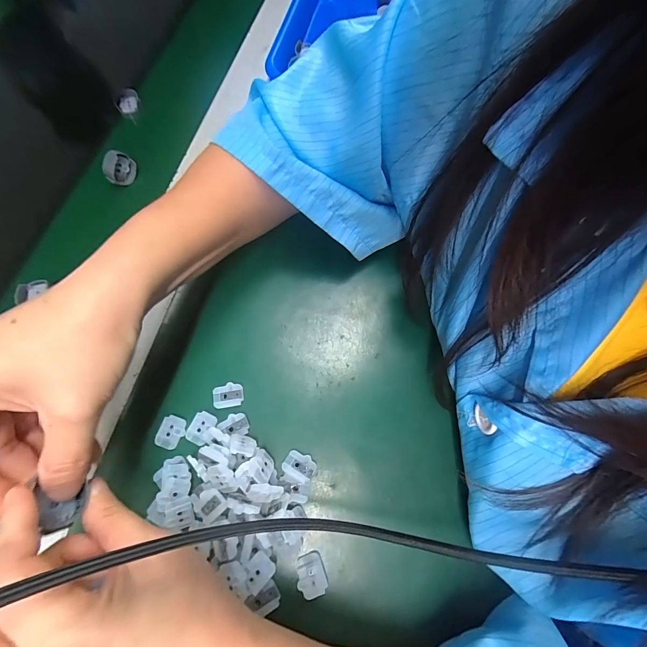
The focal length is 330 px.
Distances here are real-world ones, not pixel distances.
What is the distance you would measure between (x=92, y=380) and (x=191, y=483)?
0.353 ft

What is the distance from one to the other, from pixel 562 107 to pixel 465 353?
0.432ft

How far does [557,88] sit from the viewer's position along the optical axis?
12.9 centimetres

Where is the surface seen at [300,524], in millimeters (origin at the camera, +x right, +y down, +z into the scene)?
(-12, 106, 175)

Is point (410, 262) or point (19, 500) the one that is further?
point (410, 262)

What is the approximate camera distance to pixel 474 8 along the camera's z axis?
15.7 cm

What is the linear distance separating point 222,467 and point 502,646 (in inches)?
6.75

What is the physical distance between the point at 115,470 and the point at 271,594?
13.0 centimetres

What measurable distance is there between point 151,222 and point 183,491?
6.58 inches

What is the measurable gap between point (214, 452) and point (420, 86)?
0.827 feet

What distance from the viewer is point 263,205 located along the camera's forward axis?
229 millimetres

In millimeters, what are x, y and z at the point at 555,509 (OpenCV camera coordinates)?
(123, 98, 175)

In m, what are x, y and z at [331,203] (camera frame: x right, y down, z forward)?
(0.006, -0.085, 0.234)

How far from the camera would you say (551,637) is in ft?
0.522

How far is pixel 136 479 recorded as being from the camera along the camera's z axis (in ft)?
0.733

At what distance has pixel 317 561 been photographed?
207 millimetres

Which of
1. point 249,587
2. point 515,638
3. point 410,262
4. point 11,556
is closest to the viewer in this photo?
point 11,556

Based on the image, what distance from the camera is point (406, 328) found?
26.2 cm

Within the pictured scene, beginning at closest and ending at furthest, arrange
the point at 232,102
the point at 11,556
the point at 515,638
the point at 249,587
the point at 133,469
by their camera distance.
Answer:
the point at 11,556 → the point at 515,638 → the point at 249,587 → the point at 133,469 → the point at 232,102

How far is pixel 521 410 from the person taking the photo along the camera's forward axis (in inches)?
6.79

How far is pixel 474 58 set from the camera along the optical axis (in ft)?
0.546

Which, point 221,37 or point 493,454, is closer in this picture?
point 493,454
